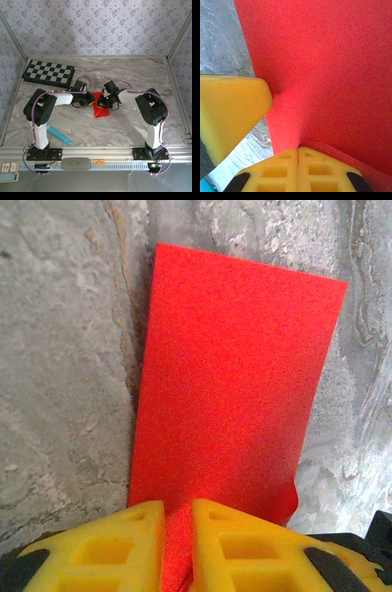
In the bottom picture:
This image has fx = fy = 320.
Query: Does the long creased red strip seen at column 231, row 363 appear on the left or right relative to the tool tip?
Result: Right, no doubt.
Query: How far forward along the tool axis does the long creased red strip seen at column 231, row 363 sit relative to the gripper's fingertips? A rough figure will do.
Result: About 2 centimeters.
